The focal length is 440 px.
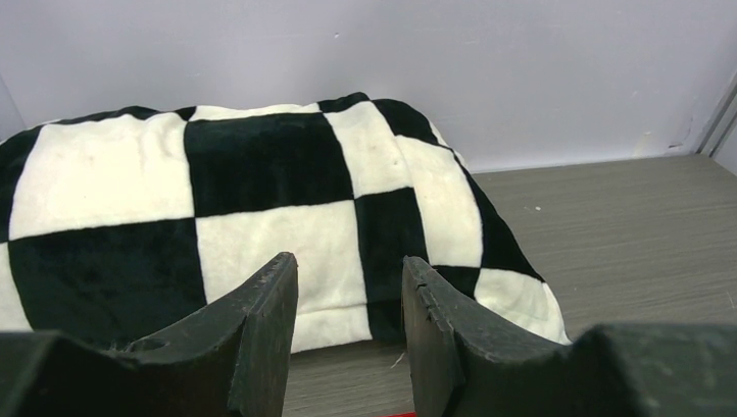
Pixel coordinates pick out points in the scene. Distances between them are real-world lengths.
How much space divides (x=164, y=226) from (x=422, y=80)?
444 millimetres

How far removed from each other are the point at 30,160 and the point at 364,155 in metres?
0.312

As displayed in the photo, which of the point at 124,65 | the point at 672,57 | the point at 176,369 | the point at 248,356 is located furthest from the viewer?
the point at 672,57

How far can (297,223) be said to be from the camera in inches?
15.81

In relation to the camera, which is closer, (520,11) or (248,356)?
(248,356)

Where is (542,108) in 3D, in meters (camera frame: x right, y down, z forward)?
(0.290, -0.167, 0.743)

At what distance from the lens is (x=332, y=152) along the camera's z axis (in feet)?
1.444

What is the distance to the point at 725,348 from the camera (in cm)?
3.4

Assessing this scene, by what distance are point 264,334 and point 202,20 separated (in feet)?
1.876

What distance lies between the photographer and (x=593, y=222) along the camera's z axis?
0.672m

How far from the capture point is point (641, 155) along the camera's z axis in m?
0.846

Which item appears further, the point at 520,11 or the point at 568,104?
the point at 568,104

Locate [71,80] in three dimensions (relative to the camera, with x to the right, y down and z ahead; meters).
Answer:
(-0.394, -0.171, 0.570)

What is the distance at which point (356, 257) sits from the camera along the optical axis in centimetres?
41.1

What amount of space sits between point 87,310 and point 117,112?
8.67 inches

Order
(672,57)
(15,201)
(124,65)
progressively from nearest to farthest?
1. (15,201)
2. (124,65)
3. (672,57)

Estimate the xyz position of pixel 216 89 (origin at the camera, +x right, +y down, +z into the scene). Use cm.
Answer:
(-21.5, -16.9, 61.7)

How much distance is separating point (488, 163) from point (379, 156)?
40.6 centimetres

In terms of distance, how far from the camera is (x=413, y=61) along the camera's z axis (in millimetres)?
650

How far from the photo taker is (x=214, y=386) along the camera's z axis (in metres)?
0.062

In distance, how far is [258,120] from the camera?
1.561ft

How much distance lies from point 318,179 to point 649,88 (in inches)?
25.63

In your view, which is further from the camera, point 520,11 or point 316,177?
point 520,11
